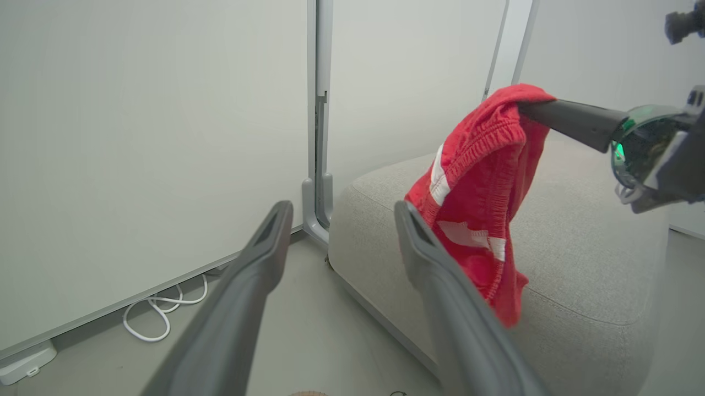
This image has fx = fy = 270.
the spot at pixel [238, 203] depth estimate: 70.2 centimeters.
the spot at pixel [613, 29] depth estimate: 97.6 centimeters.
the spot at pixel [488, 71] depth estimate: 136.4 centimeters.
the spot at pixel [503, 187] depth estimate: 18.7 centimeters.
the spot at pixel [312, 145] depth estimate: 80.1 centimeters.
